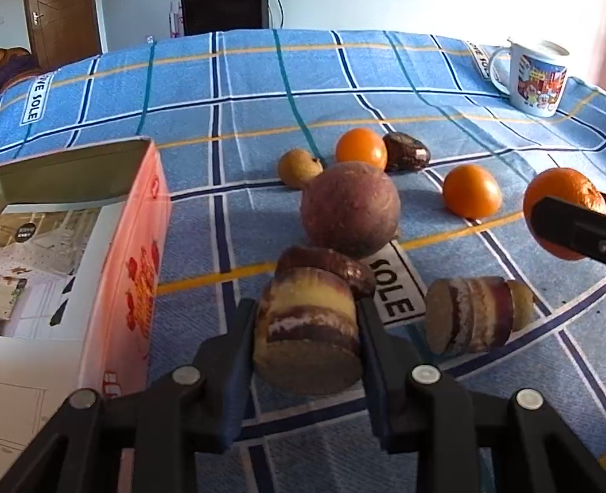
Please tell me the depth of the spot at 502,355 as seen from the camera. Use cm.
It's roughly 13.6 centimetres from the lens.
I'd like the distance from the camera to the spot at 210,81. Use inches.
13.5 inches or so.
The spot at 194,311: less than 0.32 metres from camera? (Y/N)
Y.
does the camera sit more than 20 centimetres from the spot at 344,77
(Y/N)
Y.
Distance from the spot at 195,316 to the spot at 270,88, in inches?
The distance is about 11.1 inches.
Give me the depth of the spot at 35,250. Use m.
0.178 metres from the camera.
